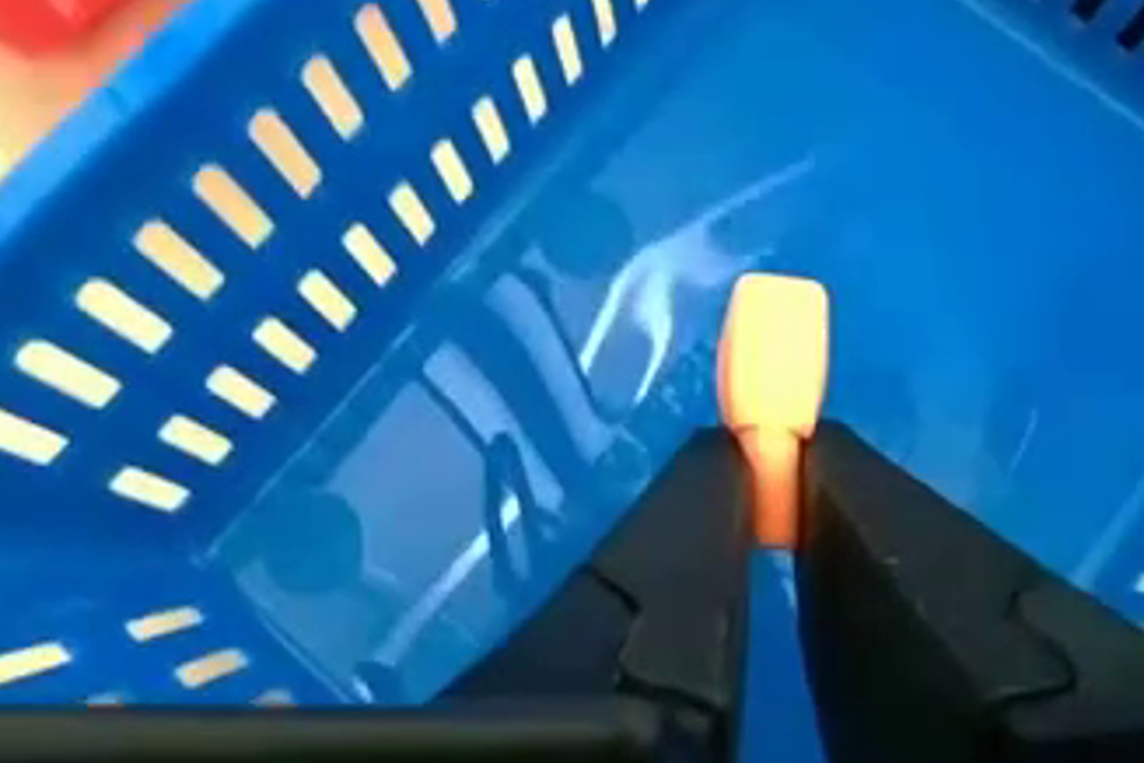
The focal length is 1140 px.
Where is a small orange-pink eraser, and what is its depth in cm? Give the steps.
Location: (774, 369)
Edge pixels: (773, 274), (773, 547)
Size in the image = 547 − 274 = 273 px
Actual size ≈ 2.5 cm
Distance = focal length × actual size / size in the image = 1140 × 2.5 / 273 = 10.4 cm
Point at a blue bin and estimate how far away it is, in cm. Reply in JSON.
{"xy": [19, 530], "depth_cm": 10.8}
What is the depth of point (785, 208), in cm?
14.8
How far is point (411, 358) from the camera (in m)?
0.142
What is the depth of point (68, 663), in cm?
10.2
